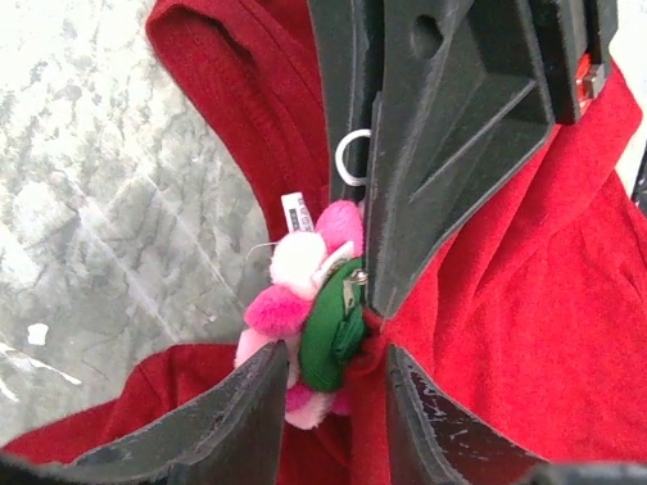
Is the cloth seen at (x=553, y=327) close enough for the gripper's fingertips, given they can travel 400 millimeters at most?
yes

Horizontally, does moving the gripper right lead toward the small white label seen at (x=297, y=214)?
no

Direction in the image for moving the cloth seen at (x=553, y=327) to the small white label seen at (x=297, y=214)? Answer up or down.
up

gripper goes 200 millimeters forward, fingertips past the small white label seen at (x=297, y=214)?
yes

